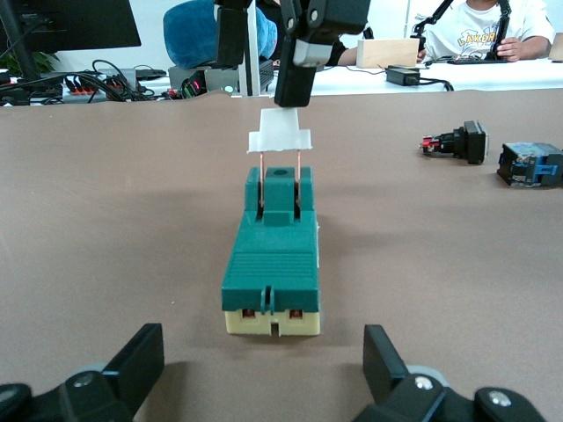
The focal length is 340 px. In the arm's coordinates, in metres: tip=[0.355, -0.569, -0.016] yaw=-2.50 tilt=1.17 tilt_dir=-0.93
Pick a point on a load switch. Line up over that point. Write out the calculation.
Load switch: at (272, 255)
Going straight down, the gripper lands at: (262, 343)
Gap right in the picture ≈ 0.006 m
Gap up in the picture ≈ 0.022 m
Picture right, in the arm's axes = (cos(yaw), sin(yaw)) = (cos(-2.50), sin(-2.50)) = (-0.801, -0.598)
Picture up, in the arm's axes = (-sin(yaw), cos(yaw)) = (0.598, -0.801)
Move = gap right × picture right + gap up × picture up = 0.006 × (-0.801, -0.598) + 0.022 × (0.598, -0.801) = (0.008, -0.021) m
New position = tip + move = (0.355, -0.569) + (0.008, -0.021) = (0.363, -0.590) m
Length of the move = √(0.008² + (-0.021)²) = 0.022 m
Lined up before moving (within 0.02 m)? 0.022 ≥ 0.02, so no
